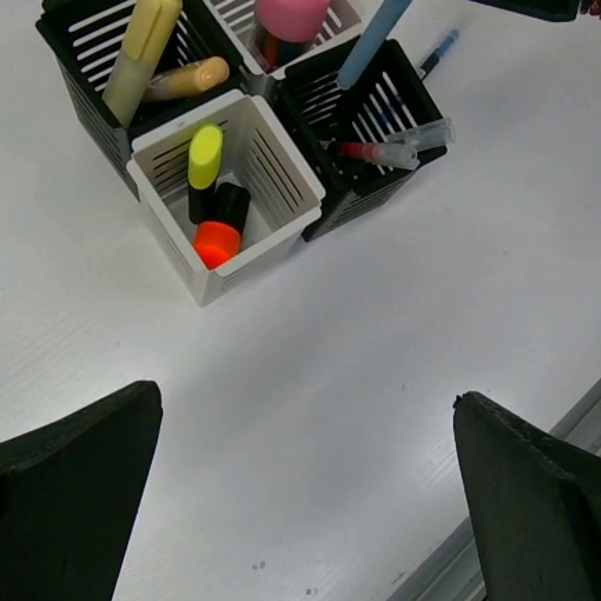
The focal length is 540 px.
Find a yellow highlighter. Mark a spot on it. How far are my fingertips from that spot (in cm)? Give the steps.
Where the fingertips would meet: pixel (303, 397), depth ≈ 14.9 cm
Yellow highlighter: pixel (147, 44), depth ≈ 31.5 cm
Forward = object depth - fingertip depth = 31.5 - 14.9 = 16.6 cm
Right of the fingertips ≈ -9.9 cm
Down from the fingertips ≈ -18.8 cm
Straight-line distance = sqrt(forward^2 + right^2 + down^2) = sqrt(16.6^2 + (-9.9)^2 + (-18.8)^2) = 27.0 cm
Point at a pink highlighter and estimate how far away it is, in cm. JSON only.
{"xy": [288, 24], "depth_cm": 30.7}
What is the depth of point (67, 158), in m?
0.373
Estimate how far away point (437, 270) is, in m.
0.435
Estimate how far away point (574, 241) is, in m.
0.473
